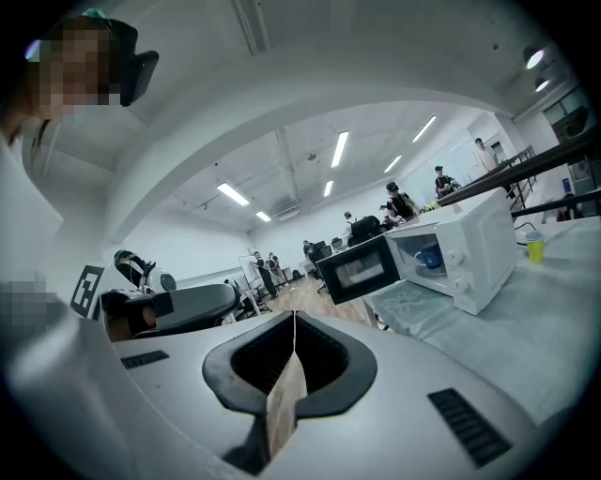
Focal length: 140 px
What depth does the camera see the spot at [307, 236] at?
Approximately 511.5 centimetres
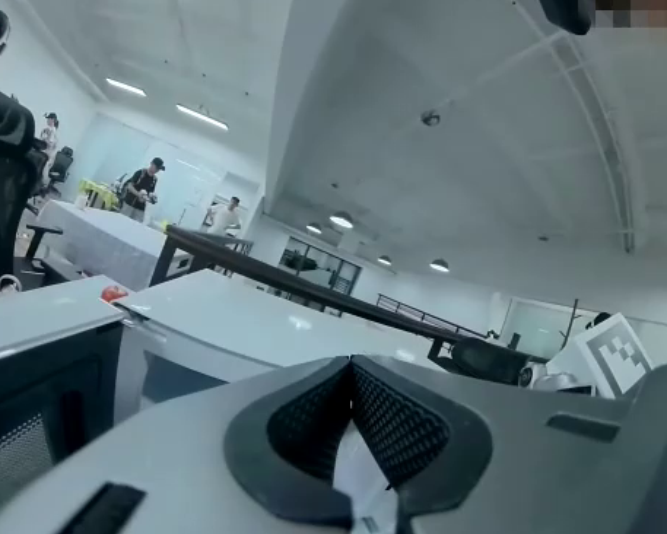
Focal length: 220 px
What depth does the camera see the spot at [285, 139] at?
Approximately 186.6 centimetres
